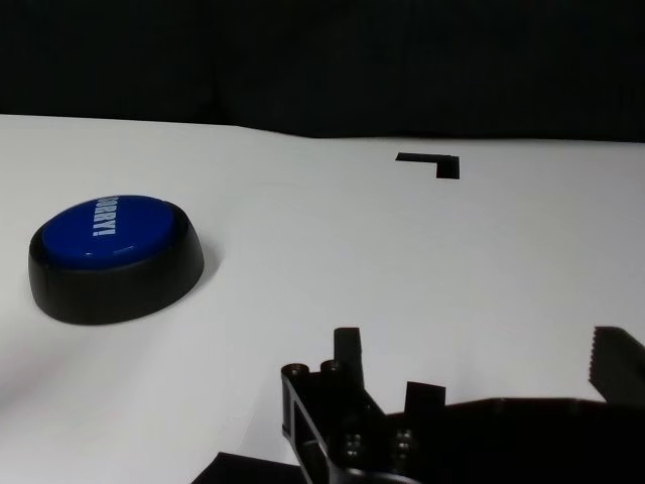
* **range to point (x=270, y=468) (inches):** 8.8
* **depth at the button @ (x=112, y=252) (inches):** 11.5
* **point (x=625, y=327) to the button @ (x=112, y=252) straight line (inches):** 9.7
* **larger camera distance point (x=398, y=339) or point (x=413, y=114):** point (x=413, y=114)
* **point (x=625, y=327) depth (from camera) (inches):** 11.4
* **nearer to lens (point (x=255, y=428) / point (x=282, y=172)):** point (x=255, y=428)
